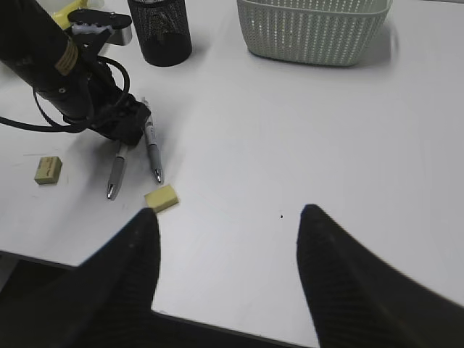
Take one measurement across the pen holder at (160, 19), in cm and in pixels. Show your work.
Real size ~ 6.9 cm
Edge pixels: (137, 34), (188, 27)
Size in the image = sqrt((188 - 137)**2 + (34 - 27)**2) = 51 px
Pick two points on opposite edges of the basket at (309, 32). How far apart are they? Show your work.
Real size ~ 17.0 cm
Edge pixels: (242, 32), (376, 32)
Size in the image = 376 - 242 = 134 px
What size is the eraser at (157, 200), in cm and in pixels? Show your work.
Real size ~ 2.9 cm
Edge pixels: (148, 205), (175, 192)
Size in the image = sqrt((175 - 148)**2 + (205 - 192)**2) = 30 px
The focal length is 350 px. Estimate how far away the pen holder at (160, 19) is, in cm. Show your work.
Depth = focal length * real size / size in the image = 350 * 6.9 / 51 = 47.4 cm
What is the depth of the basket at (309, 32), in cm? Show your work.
Depth = focal length * real size / size in the image = 350 * 17.0 / 134 = 44.4 cm
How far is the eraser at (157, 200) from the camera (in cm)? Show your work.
Depth = focal length * real size / size in the image = 350 * 2.9 / 30 = 33.8 cm
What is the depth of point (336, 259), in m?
0.087
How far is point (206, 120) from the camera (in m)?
0.440
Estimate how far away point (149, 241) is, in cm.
10.5
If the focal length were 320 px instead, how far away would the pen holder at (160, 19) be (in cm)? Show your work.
Depth = focal length * real size / size in the image = 320 * 6.9 / 51 = 43.3 cm
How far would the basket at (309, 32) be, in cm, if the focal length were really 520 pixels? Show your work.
Depth = focal length * real size / size in the image = 520 * 17.0 / 134 = 66.0 cm
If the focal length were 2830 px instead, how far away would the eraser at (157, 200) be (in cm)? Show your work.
Depth = focal length * real size / size in the image = 2830 * 2.9 / 30 = 273.6 cm
